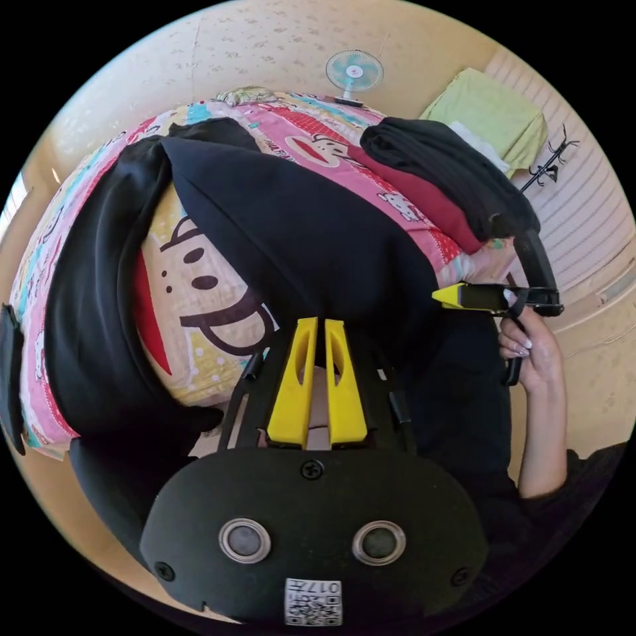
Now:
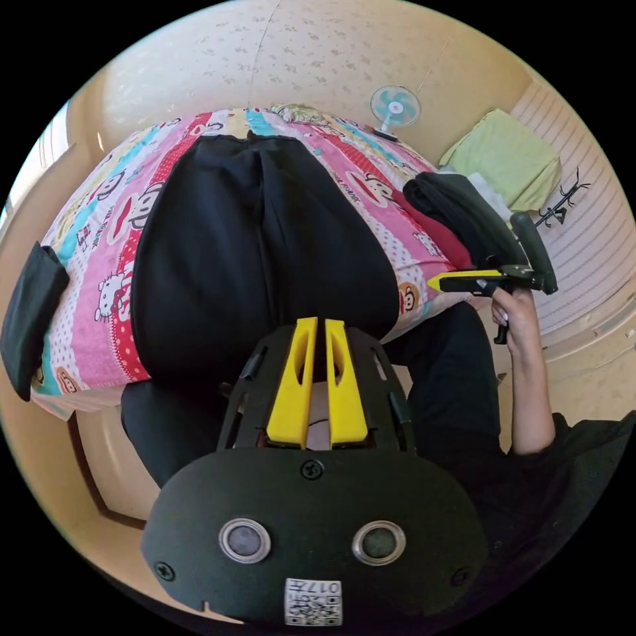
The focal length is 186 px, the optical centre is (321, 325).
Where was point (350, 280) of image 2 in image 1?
[254, 287]
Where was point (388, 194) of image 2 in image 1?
[342, 152]
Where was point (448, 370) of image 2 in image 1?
[446, 388]
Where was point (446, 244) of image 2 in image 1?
[430, 205]
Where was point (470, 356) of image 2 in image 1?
[477, 366]
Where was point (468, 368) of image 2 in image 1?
[474, 384]
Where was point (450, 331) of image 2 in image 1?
[446, 328]
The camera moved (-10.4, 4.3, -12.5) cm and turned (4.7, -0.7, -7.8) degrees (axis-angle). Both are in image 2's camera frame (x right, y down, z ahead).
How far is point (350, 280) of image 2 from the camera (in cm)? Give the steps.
Same point in image 1: (254, 287)
Lens distortion: small
Corrected for the turn = (254, 287) rotated by (-4.7, 0.7, 7.8) degrees = (262, 294)
Parallax in x = 262 - 350 = -88 px
Pixels from centre = 262 - 321 = -59 px
Depth = (focal length * move right - pixels from centre * move ahead) / parallax = (186 * (-10.4) - (-59) * (-12.5)) / (-88) = (-1934.4 - 737.5) / (-88) = -2671.9 / (-88) = 30.4 cm
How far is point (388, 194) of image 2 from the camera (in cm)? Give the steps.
Same point in image 1: (342, 152)
Lens distortion: too large to triangulate
Depth by eye: about 49.8 cm
